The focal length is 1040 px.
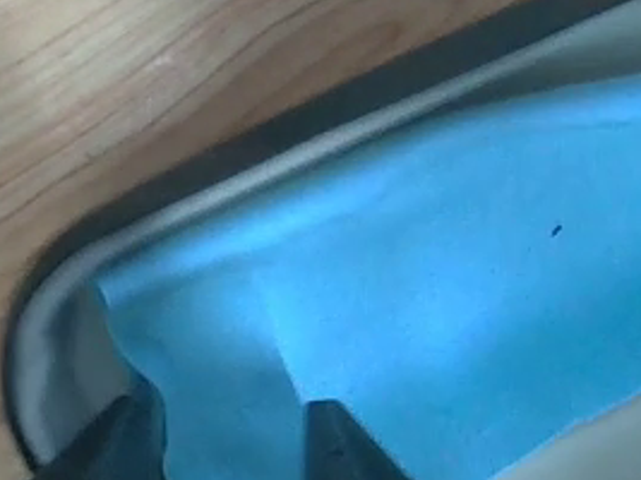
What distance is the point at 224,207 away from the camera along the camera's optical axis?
0.482 ft

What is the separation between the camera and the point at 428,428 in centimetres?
16.4

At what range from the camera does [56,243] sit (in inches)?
5.81

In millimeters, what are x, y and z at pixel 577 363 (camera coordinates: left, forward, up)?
(-40, 169, -20)

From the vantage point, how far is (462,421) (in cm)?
16.5

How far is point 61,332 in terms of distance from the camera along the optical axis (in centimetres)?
14.5

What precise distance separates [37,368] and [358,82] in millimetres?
63

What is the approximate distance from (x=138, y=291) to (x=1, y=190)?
0.082ft

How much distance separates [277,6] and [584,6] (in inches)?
1.80

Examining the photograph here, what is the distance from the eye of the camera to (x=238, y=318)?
15.1 centimetres

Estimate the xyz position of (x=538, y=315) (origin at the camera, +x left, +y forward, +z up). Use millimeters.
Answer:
(-34, 166, -12)

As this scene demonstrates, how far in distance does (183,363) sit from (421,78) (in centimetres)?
5.4

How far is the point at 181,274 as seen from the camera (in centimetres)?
14.6

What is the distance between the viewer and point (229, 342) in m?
0.151

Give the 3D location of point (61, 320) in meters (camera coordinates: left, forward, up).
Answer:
(0.037, 0.144, -0.011)

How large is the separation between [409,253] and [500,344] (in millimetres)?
22

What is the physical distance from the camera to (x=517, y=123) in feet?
0.514
